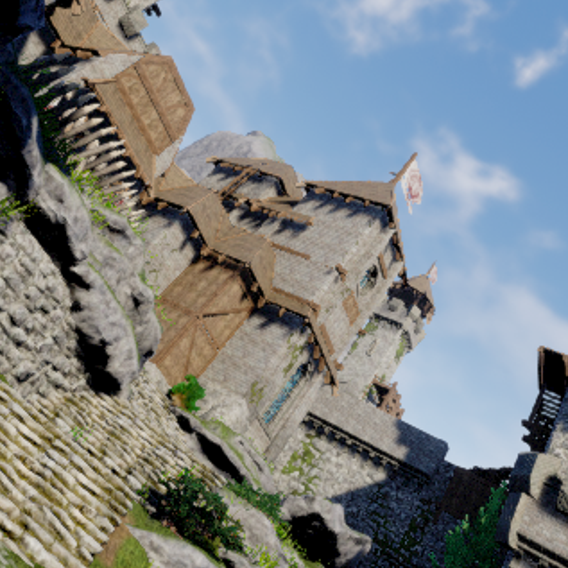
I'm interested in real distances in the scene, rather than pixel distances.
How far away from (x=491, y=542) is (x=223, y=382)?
16.4 m

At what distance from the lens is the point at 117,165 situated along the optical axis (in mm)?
20371

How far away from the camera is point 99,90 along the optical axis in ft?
78.7

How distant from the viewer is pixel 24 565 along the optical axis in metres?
11.3

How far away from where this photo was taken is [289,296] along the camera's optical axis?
3321 cm

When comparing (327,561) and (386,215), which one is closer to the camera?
(327,561)

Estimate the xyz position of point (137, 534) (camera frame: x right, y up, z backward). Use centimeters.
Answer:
(-308, -530, -1455)

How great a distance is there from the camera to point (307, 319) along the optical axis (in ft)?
102

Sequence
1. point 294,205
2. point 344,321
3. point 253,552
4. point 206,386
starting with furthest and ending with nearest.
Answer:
point 294,205, point 344,321, point 206,386, point 253,552

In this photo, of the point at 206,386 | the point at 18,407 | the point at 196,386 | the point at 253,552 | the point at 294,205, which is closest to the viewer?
the point at 18,407

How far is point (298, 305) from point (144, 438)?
1438cm

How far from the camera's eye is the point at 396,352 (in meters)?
77.7

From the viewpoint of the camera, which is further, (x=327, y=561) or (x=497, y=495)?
(x=497, y=495)

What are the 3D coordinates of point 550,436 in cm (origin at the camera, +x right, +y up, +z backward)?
(1515, -834, -3274)

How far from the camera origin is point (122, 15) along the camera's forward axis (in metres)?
39.7

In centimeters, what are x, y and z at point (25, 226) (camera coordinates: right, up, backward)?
(-666, 169, -1610)

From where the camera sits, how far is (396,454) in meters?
42.7

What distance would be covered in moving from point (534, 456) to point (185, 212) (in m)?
20.2

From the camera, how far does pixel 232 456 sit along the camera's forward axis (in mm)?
27745

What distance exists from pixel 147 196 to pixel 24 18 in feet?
78.2

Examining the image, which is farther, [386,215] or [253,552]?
[386,215]

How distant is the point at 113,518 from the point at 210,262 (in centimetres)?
1939

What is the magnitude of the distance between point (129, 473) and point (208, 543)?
2866 millimetres
